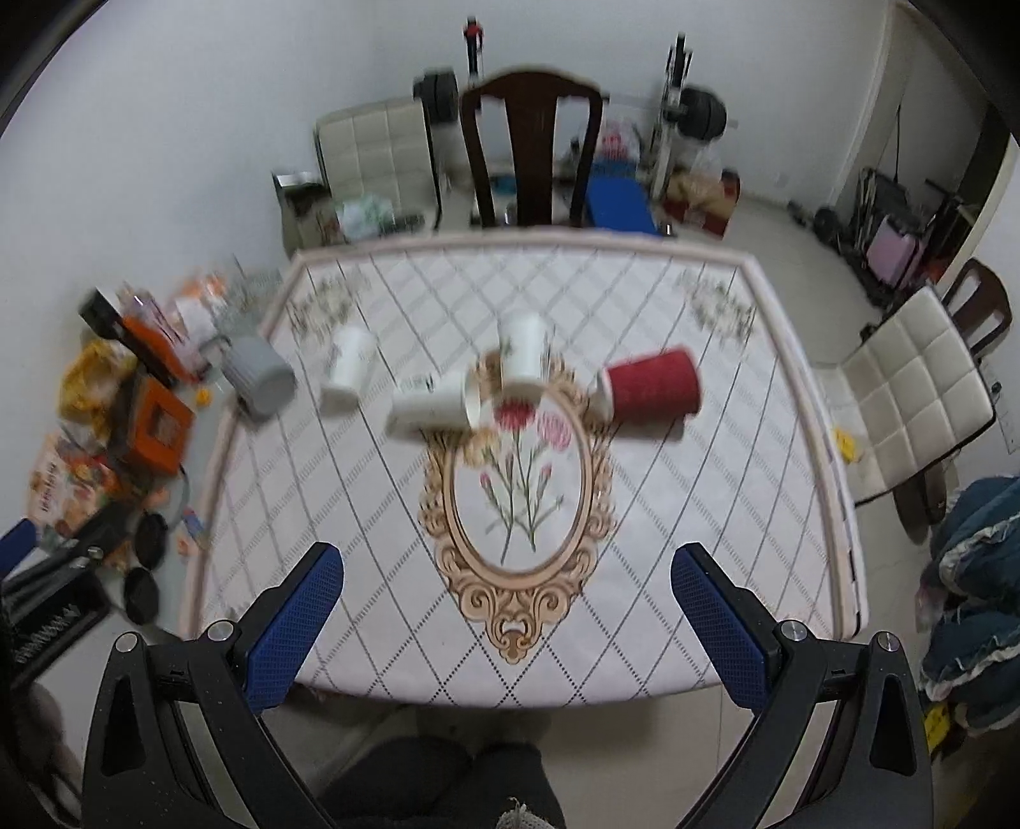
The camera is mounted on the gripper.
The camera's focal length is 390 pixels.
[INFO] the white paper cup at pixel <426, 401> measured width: 2.4 inches
